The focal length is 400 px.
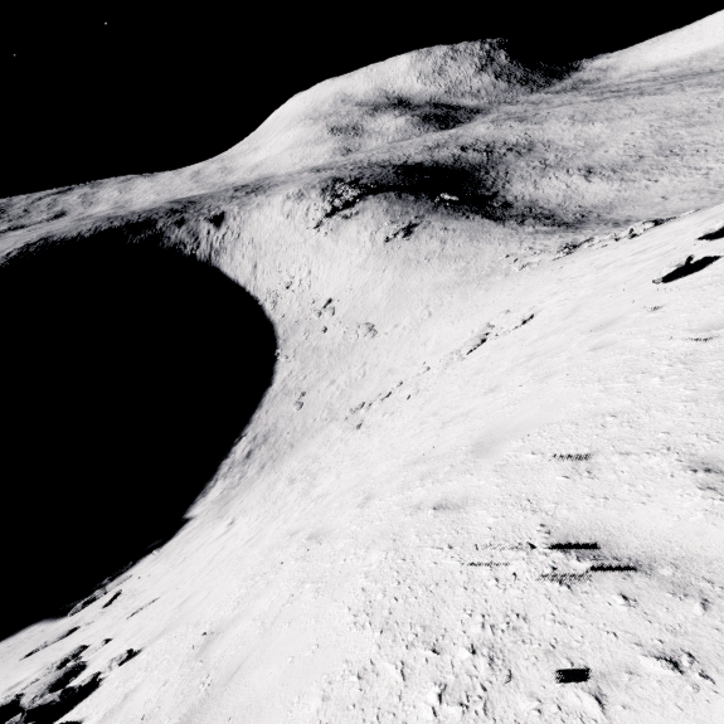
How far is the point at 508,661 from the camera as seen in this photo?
223 cm

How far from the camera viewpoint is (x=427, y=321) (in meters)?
34.6

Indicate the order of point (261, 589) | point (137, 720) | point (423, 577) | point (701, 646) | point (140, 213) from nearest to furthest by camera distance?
point (701, 646) → point (423, 577) → point (137, 720) → point (261, 589) → point (140, 213)

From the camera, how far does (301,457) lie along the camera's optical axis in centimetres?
2401

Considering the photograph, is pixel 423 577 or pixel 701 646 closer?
pixel 701 646

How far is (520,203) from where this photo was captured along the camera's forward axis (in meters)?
56.2

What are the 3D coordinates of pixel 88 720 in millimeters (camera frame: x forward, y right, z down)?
(4561, -3264, 4282)

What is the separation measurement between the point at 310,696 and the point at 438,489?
2.58m

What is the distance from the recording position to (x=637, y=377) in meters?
4.90

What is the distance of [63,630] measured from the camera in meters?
15.2

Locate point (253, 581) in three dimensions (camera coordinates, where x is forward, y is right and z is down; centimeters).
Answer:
(659, -183, 368)

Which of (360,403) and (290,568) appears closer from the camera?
(290,568)

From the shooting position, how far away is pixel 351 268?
52593 mm

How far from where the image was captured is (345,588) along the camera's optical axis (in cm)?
363

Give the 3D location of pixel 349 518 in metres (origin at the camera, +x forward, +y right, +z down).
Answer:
(6.41, -0.21, 2.52)

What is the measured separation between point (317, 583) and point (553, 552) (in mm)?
2548

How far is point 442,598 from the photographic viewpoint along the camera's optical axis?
290cm

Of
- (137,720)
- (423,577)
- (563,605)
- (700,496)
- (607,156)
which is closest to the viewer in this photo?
(563,605)

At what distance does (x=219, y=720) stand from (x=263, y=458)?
26.3m

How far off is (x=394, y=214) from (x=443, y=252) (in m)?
13.9

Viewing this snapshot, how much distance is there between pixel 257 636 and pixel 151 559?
63.4 feet

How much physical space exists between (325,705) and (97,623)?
16.4m

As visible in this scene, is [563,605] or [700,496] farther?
[700,496]
